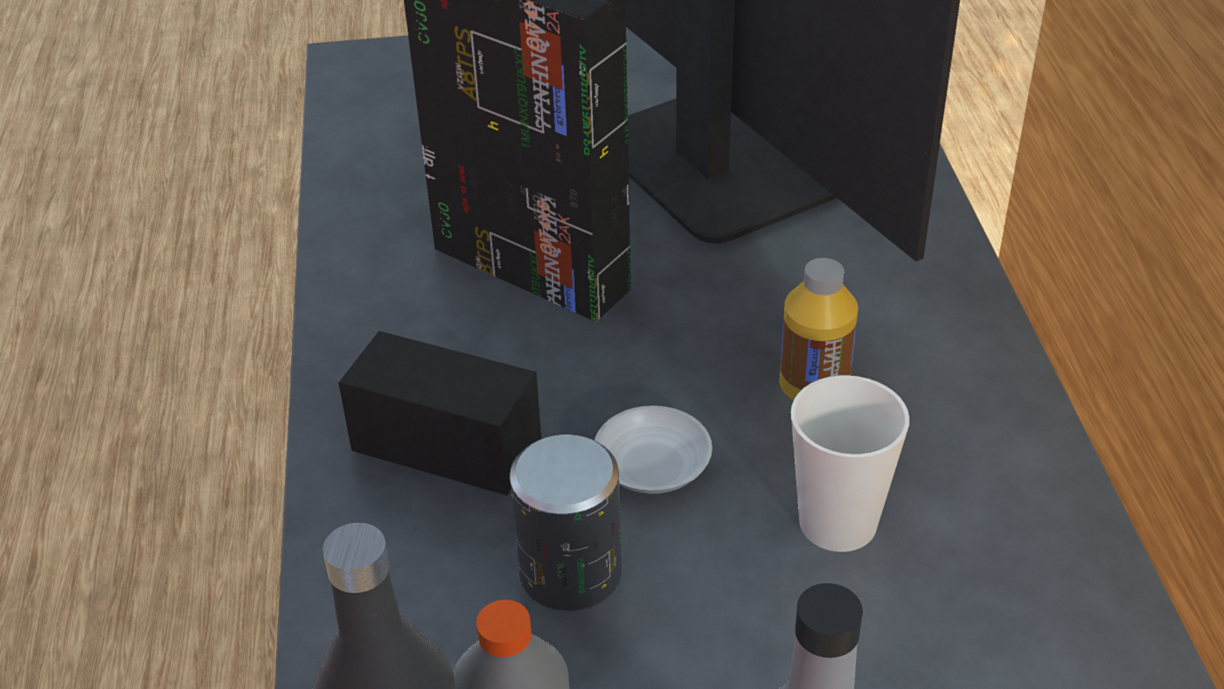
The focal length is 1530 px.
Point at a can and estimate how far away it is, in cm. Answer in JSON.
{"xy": [566, 521], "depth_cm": 101.9}
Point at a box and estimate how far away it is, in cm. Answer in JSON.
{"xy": [440, 410], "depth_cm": 113.7}
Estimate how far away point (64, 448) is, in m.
2.331
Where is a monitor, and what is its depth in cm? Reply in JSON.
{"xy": [805, 100], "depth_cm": 131.1}
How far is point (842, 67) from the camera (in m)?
1.246
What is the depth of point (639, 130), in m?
1.524
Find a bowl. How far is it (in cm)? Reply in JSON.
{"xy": [656, 448], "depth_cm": 120.1}
